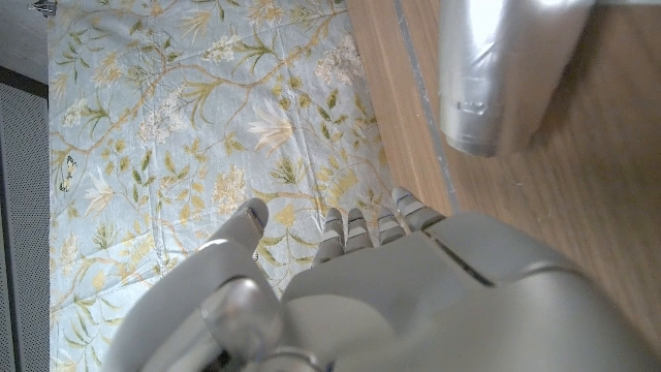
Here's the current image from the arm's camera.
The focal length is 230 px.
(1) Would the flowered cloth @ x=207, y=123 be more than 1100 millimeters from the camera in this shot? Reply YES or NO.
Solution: NO.
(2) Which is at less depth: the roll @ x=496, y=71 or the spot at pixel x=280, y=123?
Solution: roll @ x=496, y=71
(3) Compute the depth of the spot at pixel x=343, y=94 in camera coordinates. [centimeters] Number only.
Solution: 51.8
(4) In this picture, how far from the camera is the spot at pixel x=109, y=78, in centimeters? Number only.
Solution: 59.3
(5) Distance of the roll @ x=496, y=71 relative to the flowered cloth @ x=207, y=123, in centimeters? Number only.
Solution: 54.2
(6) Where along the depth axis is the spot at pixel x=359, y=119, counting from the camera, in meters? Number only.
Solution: 0.510
